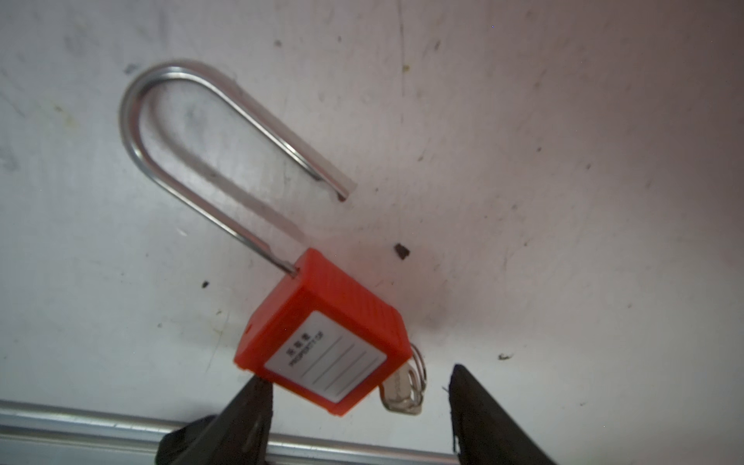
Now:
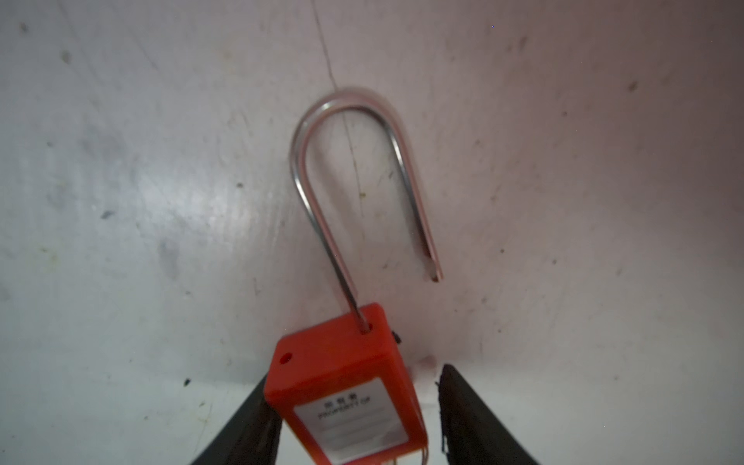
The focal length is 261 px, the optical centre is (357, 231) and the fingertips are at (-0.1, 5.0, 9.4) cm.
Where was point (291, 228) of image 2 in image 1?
[329, 103]
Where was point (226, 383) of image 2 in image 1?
[246, 287]
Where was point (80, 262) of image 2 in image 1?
[98, 127]
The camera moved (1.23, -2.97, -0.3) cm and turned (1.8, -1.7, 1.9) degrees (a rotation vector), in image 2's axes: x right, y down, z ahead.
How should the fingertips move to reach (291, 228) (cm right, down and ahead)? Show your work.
Match in image 1: (329, 103)
Lens distortion: small
With the camera's turn undone = (329, 103) rotated by (-1.8, 1.7, -1.9) degrees = (333, 114)
Parallax in y = 114 - 228 = -114 px
Pixels from centre = 114 - 231 = -117 px
Depth = (focal length * move down - pixels from centre * move ahead) / parallax = (261 * (-2.97) - (-117) * (-0.3)) / (-114) = (-775.17 - 35.1) / (-114) = -810.27 / (-114) = 7.1 cm
Right of the camera = (x - centre x) * depth / focal length = (291 - 357) * 7.1 / 261 = -1.8 cm
Down from the camera = (y - centre y) * depth / focal length = (228 - 231) * 7.1 / 261 = -0.1 cm
Offset = (right, down, depth) - fingertips = (-1.8, -0.1, 7.1) - (-0.1, 5.0, 9.4) = (-1.7, -5.1, -2.3) cm
Between the fingers? no
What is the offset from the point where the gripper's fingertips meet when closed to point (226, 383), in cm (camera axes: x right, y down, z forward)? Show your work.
Match in image 1: (246, 287)
Lens distortion: small
With the camera's turn undone = (246, 287) rotated by (-1.8, 1.7, -1.9) degrees = (256, 298)
Parallax in y = 298 - 383 = -85 px
Pixels from centre = 298 - 231 = 67 px
Depth = (focal length * move down - pixels from centre * move ahead) / parallax = (261 * (-2.97) - 67 * (-0.3)) / (-85) = (-775.17 - (-20.1)) / (-85) = -755.07 / (-85) = 8.9 cm
Right of the camera ≈ -4.5 cm
Down from the camera ≈ 4.8 cm
Offset = (right, down, depth) - fingertips = (-4.5, 4.8, 8.9) - (-0.1, 5.0, 9.4) = (-4.4, -0.2, -0.5) cm
Between the fingers? maybe
